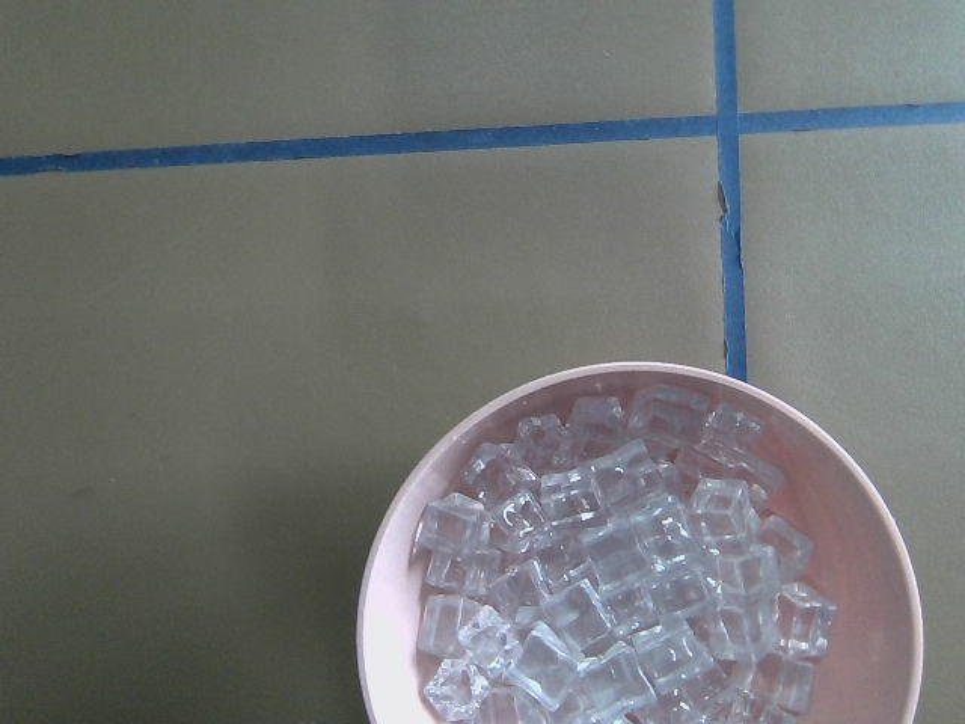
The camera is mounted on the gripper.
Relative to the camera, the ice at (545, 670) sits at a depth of 11 inches.
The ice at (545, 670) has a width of 1 inch.
